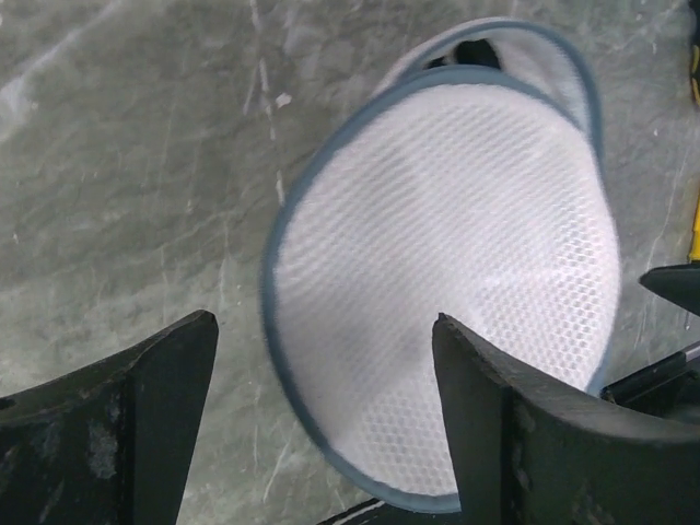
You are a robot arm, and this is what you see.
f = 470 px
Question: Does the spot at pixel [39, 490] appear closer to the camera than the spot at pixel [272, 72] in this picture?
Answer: yes

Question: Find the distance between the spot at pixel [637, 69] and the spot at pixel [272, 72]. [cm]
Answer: Somewhere around 30.8 cm.

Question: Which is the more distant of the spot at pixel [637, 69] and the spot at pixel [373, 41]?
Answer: My answer is the spot at pixel [637, 69].

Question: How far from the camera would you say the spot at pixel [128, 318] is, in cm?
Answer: The camera is 22.8 cm from the spot at pixel [128, 318].

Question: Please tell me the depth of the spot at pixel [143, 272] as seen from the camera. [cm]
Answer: The camera is 22.9 cm from the spot at pixel [143, 272].

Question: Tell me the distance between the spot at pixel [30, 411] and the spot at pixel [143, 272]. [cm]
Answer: The distance is about 16.9 cm.

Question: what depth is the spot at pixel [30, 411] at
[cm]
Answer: Roughly 7.0 cm from the viewpoint.

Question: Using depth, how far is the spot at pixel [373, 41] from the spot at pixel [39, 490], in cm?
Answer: That's roughly 26.7 cm.

